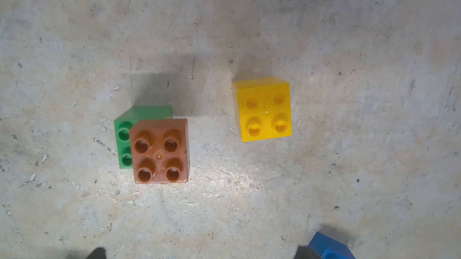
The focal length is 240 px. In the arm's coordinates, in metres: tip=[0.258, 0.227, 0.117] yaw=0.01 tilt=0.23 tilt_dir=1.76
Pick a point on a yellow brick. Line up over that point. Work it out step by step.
Yellow brick: at (265, 108)
Spot straight below the gripper: (211, 147)
Offset right in the image ≈ 0.033 m
Offset up in the image ≈ 0.040 m
Image right, in the arm's axes = (cos(yaw), sin(yaw)) = (cos(0.01), sin(0.01)) = (1.000, 0.010)
Image up, in the arm's axes = (-sin(yaw), cos(yaw)) = (-0.010, 1.000)
Move = offset right × image right + offset up × image up = 0.033 × (1.000, 0.010) + 0.040 × (-0.010, 1.000) = (0.033, 0.040) m
Target = tip + move = (0.258, 0.227) + (0.033, 0.040) = (0.291, 0.267) m
Length of the move = √(0.033² + 0.040²) = 0.052 m
Lined up before the move (within 0.02 m)? 0.052 ≥ 0.02, so no
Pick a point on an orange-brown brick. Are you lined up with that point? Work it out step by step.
Orange-brown brick: at (160, 150)
Spot straight below the gripper: (211, 147)
Offset right in the image ≈ -0.028 m
Offset up in the image ≈ 0.020 m
Image right, in the arm's axes = (cos(yaw), sin(yaw)) = (cos(0.01), sin(0.01)) = (1.000, 0.010)
Image up, in the arm's axes = (-sin(yaw), cos(yaw)) = (-0.010, 1.000)
Move = offset right × image right + offset up × image up = -0.028 × (1.000, 0.010) + 0.020 × (-0.010, 1.000) = (-0.028, 0.020) m
Target = tip + move = (0.258, 0.227) + (-0.028, 0.020) = (0.230, 0.247) m
Length of the move = √((-0.028)² + 0.020²) = 0.034 m
Lined up (within 0.02 m)? 0.034 ≥ 0.02, so no
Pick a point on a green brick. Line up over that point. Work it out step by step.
Green brick: at (124, 128)
Spot straight below the gripper: (211, 147)
Offset right in the image ≈ -0.053 m
Offset up in the image ≈ 0.028 m
Image right, in the arm's axes = (cos(yaw), sin(yaw)) = (cos(0.01), sin(0.01)) = (1.000, 0.010)
Image up, in the arm's axes = (-sin(yaw), cos(yaw)) = (-0.010, 1.000)
Move = offset right × image right + offset up × image up = -0.053 × (1.000, 0.010) + 0.028 × (-0.010, 1.000) = (-0.053, 0.027) m
Target = tip + move = (0.258, 0.227) + (-0.053, 0.027) = (0.205, 0.254) m
Length of the move = √((-0.053)² + 0.027²) = 0.059 m
Lined up before the move (within 0.02 m)? 0.059 ≥ 0.02, so no
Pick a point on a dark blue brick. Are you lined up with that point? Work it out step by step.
Dark blue brick: at (335, 256)
Spot straight below the gripper: (211, 147)
Offset right in the image ≈ 0.102 m
Offset up in the image ≈ -0.078 m
Image right, in the arm's axes = (cos(yaw), sin(yaw)) = (cos(0.01), sin(0.01)) = (1.000, 0.010)
Image up, in the arm's axes = (-sin(yaw), cos(yaw)) = (-0.010, 1.000)
Move = offset right × image right + offset up × image up = 0.102 × (1.000, 0.010) + (-0.078) × (-0.010, 1.000) = (0.103, -0.077) m
Target = tip + move = (0.258, 0.227) + (0.103, -0.077) = (0.361, 0.150) m
Length of the move = √(0.103² + (-0.077)²) = 0.129 m
Lined up (within 0.02 m)? 0.129 ≥ 0.02, so no
